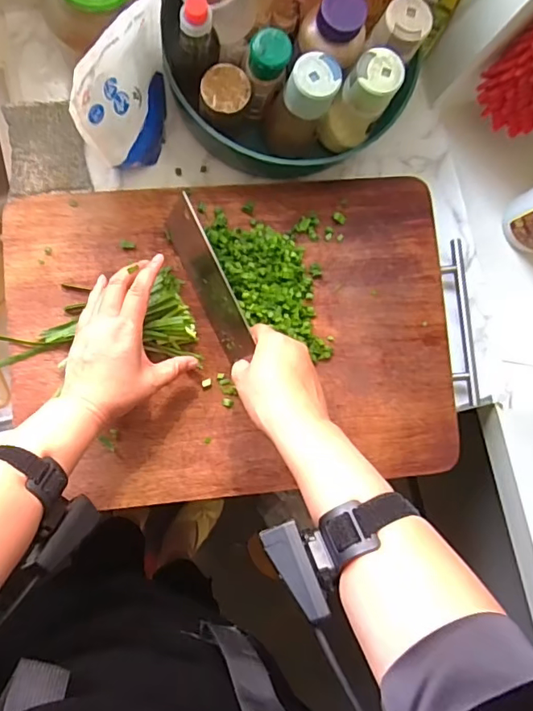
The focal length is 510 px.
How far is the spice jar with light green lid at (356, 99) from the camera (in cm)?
53.6
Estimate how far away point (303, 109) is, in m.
0.51
